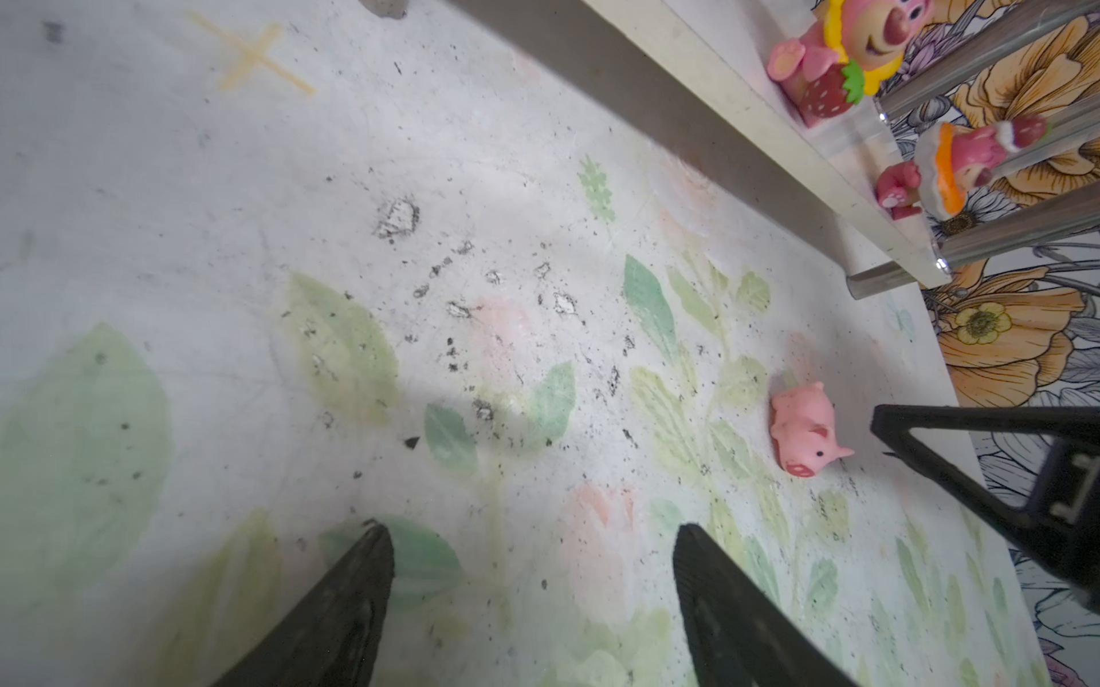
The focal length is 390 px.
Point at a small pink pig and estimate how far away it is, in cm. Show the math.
Position in the image: (804, 427)
Edges: (777, 443), (834, 417)
Size in pixels = √((834 − 777)² + (443 − 417)²) = 63 px
True size ≈ 3.4 cm
Distance from the camera = focal length × true size ÷ size in pixels = 390 × 3.4 ÷ 63 = 21.0 cm
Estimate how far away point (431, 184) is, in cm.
13.9
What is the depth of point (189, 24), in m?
0.108
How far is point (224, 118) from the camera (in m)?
0.107
